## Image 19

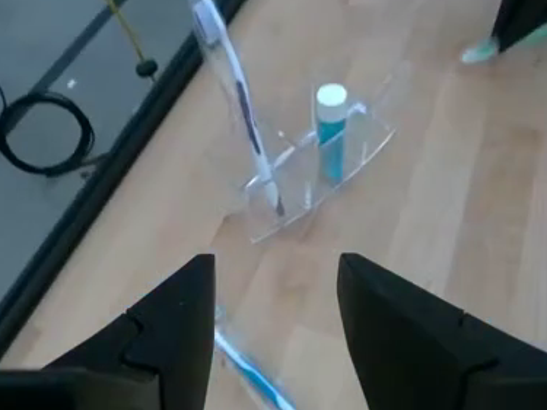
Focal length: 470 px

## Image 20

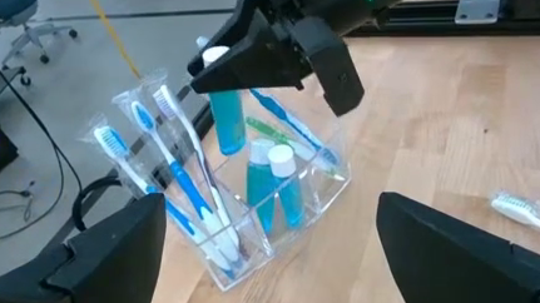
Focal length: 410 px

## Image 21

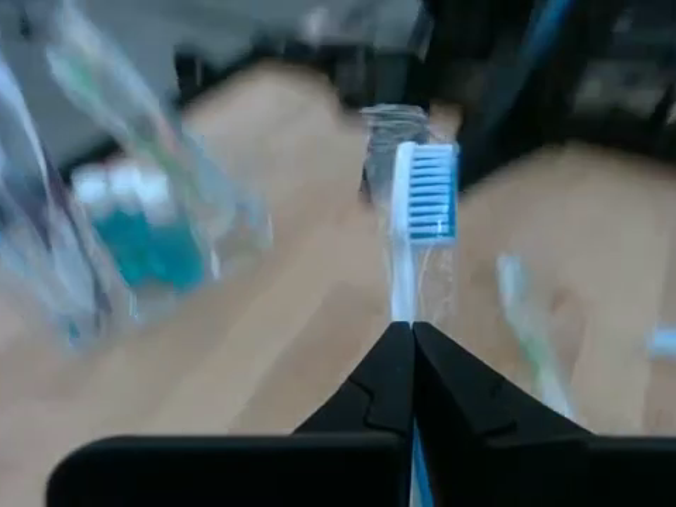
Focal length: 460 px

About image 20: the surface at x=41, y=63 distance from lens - 3.099m
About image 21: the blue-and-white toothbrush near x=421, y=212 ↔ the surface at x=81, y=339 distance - 0.311m
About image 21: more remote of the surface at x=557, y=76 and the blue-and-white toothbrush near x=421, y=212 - The surface at x=557, y=76
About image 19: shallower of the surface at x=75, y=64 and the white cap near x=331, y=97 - The white cap near x=331, y=97
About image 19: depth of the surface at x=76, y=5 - 2.034m
